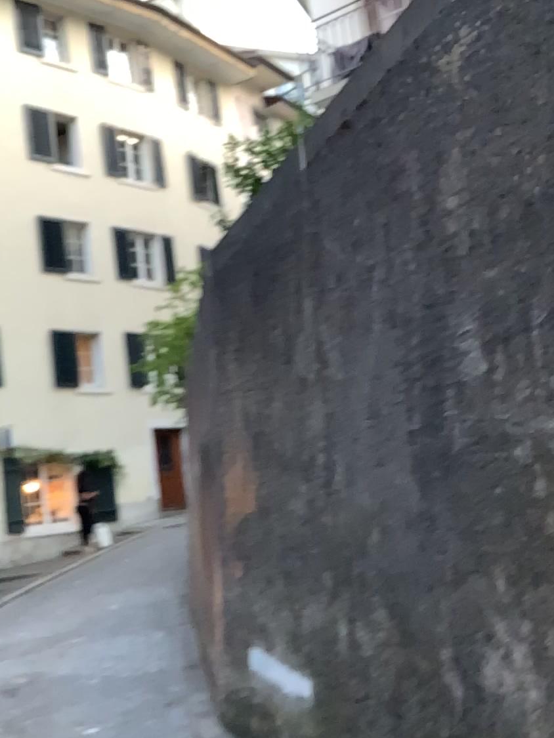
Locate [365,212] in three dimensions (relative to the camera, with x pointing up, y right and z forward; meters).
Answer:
(0.59, 0.33, 3.99)

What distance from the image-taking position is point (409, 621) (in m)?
3.55

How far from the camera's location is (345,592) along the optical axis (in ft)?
13.4

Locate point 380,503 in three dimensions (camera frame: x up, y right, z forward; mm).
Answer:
(-477, 367, 3782)

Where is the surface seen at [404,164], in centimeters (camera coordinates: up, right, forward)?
(71, 44, 367)

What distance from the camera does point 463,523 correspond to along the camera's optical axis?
322 cm

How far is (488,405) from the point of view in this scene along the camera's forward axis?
3098 mm

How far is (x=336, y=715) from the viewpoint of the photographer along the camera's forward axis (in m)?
4.18

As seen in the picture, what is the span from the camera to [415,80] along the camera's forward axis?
362 centimetres

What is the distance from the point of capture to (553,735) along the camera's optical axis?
8.98ft

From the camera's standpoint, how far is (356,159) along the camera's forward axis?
4.11 meters

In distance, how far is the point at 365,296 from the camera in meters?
3.94
